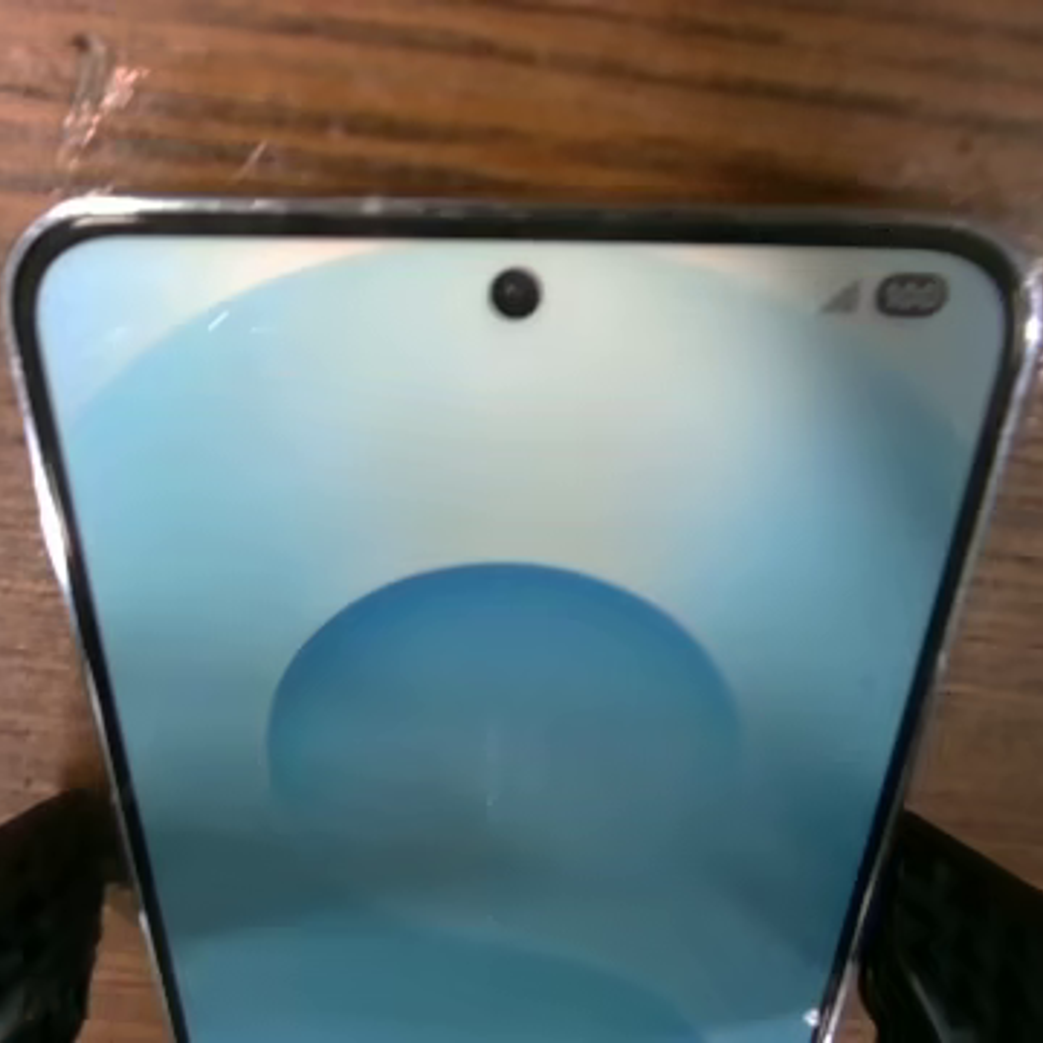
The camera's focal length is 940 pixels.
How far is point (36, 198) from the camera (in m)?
0.069
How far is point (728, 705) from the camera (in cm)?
7.9
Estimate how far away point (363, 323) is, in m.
0.066
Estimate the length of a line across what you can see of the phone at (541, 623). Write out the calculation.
Actual span ~ 7.2 cm
Edge pixels: (75, 619), (944, 628)
Span in the image = sqrt((944 - 75)**2 + (628 - 619)**2) = 869 px
